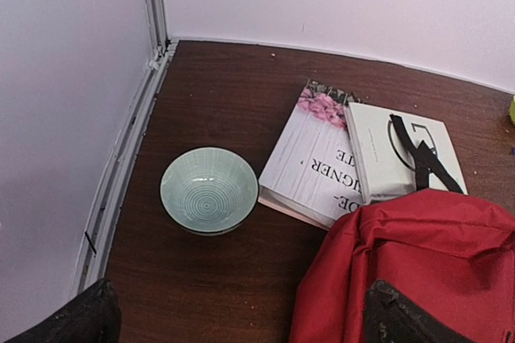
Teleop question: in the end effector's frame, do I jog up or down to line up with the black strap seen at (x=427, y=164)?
down
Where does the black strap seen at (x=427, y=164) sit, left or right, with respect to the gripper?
right
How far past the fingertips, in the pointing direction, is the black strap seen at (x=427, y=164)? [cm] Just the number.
26.2
